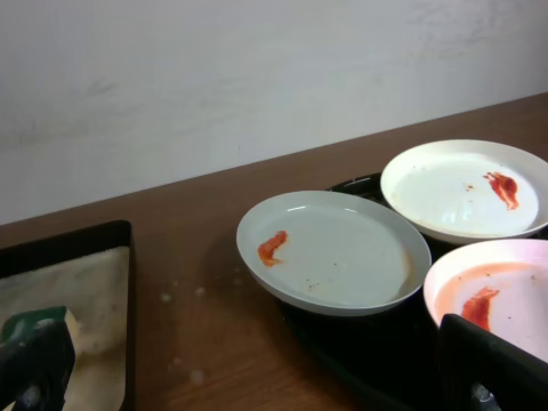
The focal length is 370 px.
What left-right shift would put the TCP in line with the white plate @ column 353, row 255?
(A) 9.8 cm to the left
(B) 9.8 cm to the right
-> B
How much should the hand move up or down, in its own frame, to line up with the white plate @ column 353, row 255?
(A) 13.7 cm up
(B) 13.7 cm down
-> B
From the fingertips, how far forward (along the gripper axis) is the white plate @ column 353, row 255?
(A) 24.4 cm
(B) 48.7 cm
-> A
